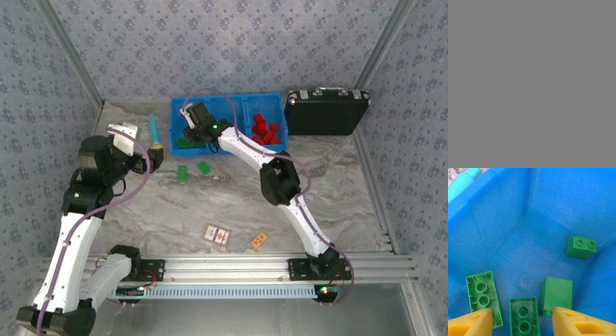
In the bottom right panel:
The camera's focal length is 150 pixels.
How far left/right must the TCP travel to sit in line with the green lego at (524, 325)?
0.2 cm to the right.

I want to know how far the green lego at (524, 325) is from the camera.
16.8 cm.

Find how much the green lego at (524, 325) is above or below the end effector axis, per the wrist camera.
6.8 cm down.

